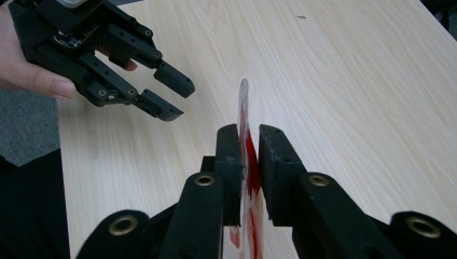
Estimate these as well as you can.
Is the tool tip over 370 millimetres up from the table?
No
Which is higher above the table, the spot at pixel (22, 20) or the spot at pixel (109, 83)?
The spot at pixel (22, 20)
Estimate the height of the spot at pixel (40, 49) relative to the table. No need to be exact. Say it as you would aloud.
One hundred thirty-nine millimetres
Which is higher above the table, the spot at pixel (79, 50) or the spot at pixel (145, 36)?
The spot at pixel (79, 50)
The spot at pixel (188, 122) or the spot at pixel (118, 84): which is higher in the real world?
The spot at pixel (118, 84)
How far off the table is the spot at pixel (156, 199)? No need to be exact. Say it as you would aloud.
Zero millimetres
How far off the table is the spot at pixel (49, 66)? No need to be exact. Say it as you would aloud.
One hundred twenty-four millimetres
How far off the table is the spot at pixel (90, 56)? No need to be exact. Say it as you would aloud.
One hundred seventeen millimetres
